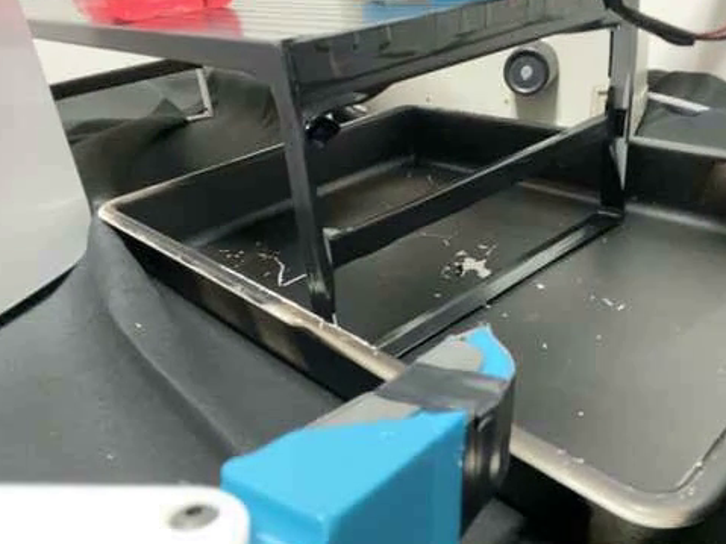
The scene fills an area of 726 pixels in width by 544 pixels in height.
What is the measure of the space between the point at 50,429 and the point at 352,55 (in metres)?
0.216

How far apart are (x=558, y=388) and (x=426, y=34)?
166 mm

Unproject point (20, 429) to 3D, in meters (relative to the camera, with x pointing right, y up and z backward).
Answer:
(-0.157, -0.073, -0.324)

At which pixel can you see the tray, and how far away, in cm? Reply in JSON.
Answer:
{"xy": [644, 506], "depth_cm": 18.5}

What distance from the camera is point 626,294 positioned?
1.199 ft

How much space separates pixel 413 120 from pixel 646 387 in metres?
0.351

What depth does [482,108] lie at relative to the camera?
607mm

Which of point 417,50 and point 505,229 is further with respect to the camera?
point 505,229

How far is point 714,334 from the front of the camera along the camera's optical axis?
32.6cm

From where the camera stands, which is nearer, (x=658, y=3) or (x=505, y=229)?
(x=505, y=229)

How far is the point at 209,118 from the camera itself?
2.694 feet

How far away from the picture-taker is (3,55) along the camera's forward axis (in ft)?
1.310

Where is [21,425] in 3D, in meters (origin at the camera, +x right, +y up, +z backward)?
(-0.158, -0.071, -0.327)

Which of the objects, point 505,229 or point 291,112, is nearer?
point 291,112

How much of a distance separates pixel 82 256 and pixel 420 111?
0.957 ft

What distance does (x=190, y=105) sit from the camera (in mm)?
880

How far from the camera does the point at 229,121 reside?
0.805 metres

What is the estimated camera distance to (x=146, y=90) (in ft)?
2.854
